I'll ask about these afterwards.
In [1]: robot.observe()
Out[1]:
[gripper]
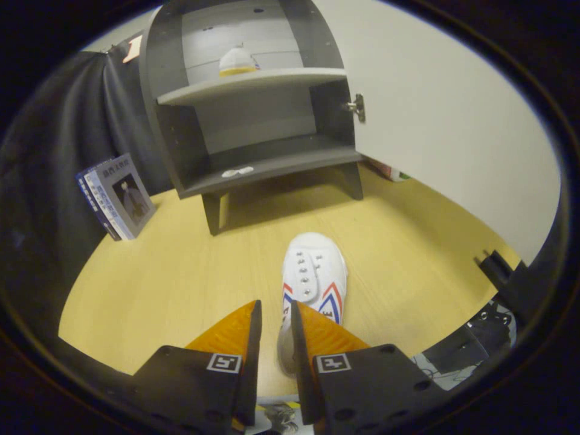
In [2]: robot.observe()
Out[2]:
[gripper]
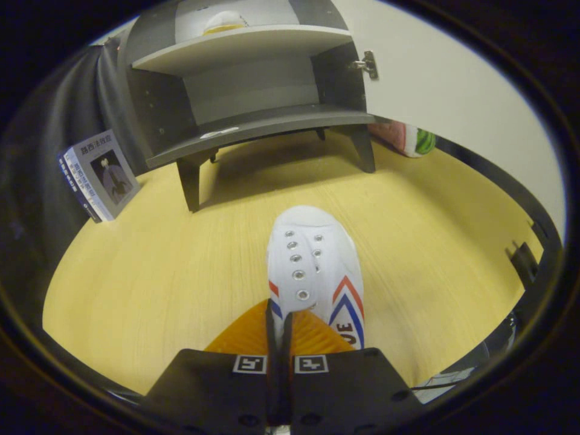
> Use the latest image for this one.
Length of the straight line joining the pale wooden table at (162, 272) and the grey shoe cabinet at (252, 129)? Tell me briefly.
Around 0.090 metres, point to point.
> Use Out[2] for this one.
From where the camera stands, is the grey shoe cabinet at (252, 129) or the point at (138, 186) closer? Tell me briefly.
The grey shoe cabinet at (252, 129), it seems.
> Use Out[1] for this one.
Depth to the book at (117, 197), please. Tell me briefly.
Around 0.127 metres.
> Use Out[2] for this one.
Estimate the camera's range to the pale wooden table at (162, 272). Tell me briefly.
The pale wooden table at (162, 272) sits about 0.078 metres away.
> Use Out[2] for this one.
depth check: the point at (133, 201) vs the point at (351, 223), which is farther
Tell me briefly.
The point at (133, 201) is further.
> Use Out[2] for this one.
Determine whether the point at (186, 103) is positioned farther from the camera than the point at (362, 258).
Yes.
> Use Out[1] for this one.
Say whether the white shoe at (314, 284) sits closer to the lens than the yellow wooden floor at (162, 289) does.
Yes.
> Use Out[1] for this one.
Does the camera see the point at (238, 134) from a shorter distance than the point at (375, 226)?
No.
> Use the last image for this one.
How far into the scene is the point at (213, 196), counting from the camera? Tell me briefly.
0.125 metres from the camera.
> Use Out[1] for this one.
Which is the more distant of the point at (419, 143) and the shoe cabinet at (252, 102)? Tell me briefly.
The shoe cabinet at (252, 102), it's more distant.
